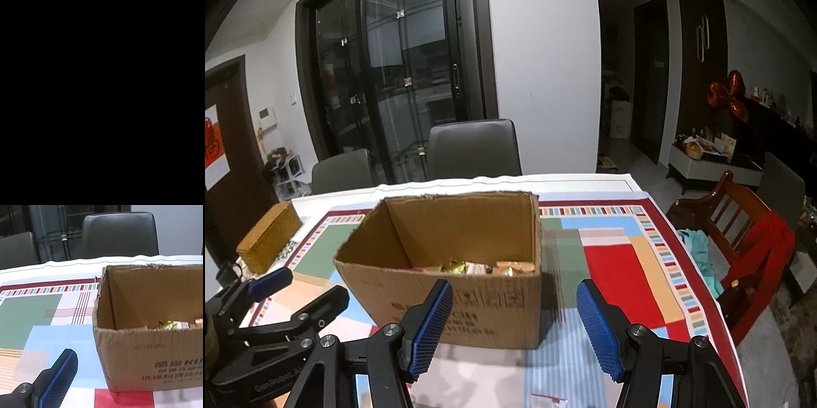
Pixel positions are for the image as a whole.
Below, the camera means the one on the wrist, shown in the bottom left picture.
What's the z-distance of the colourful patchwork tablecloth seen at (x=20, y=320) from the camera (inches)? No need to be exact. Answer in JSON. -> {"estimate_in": 18}
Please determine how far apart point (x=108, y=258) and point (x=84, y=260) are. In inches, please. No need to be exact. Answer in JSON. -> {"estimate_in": 4}
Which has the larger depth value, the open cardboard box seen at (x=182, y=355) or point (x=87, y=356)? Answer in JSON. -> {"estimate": "point (x=87, y=356)"}
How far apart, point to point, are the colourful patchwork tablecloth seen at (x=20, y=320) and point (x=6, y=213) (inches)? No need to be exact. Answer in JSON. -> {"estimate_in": 60}
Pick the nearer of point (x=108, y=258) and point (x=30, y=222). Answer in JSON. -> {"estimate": "point (x=108, y=258)"}
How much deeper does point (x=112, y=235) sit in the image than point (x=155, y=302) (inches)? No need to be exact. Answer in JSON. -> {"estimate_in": 21}
